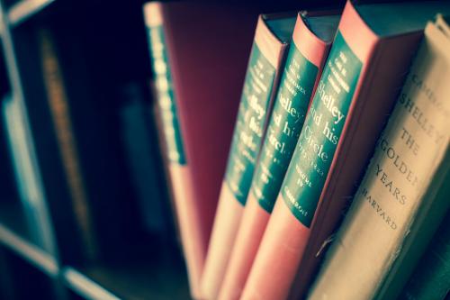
> How long is the book spine located at (176, 148) physically?
Around 260 mm.
> How far does the book spine located at (176, 148) lie from the point of view of this shot?
Around 529 mm.
